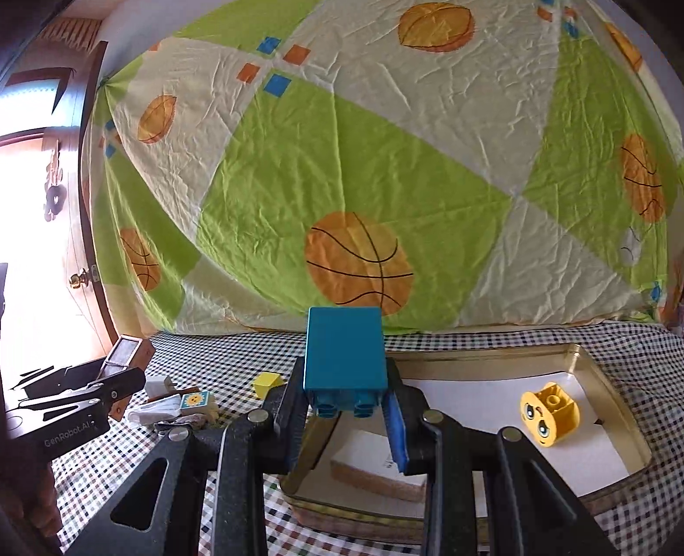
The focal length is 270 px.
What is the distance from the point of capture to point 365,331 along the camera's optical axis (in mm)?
107

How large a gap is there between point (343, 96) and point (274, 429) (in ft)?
1.309

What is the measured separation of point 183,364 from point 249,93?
0.490m

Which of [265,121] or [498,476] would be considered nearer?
[498,476]

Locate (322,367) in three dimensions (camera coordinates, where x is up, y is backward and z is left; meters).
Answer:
(-0.034, -0.096, 0.007)

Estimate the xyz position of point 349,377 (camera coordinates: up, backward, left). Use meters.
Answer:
(-0.036, -0.093, -0.003)

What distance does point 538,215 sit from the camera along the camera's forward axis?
29.6cm

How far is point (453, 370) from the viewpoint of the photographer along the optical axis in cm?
27.5

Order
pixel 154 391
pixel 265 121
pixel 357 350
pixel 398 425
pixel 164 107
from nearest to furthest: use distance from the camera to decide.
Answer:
pixel 398 425 < pixel 357 350 < pixel 154 391 < pixel 265 121 < pixel 164 107

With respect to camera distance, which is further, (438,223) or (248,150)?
(248,150)

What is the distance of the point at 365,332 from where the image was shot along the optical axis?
106mm

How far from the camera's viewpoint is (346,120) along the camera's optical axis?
0.332 m

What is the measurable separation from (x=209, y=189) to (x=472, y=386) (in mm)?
492

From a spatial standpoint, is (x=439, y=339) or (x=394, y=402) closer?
(x=394, y=402)

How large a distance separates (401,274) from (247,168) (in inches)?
11.33

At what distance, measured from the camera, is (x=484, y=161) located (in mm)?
301

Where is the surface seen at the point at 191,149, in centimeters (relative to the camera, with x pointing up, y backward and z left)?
(24.2, -39.7, 27.7)

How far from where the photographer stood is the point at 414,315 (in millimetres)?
383

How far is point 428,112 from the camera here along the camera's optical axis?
303mm

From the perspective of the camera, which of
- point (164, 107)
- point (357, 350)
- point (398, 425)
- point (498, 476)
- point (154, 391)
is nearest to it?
point (498, 476)

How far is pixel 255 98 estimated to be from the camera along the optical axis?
35.0 cm

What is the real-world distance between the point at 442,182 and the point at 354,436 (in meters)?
0.315

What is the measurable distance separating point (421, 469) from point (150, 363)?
565 millimetres
